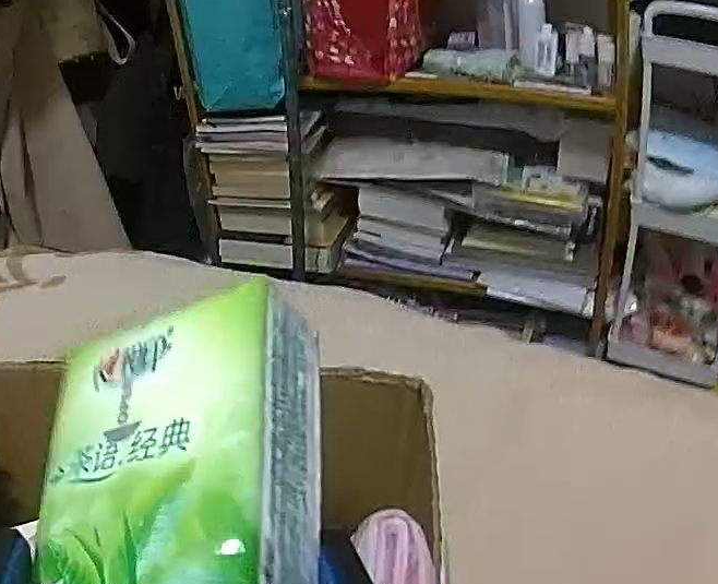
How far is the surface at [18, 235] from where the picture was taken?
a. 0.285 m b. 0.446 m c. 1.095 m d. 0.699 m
c
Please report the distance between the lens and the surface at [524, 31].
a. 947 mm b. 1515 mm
a
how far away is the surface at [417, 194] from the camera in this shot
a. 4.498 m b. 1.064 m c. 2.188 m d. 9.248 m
b
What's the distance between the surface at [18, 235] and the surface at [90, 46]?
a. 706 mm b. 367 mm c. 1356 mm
b
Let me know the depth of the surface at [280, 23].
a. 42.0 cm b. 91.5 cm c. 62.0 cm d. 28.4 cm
b
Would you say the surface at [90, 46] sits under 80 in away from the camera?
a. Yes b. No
a
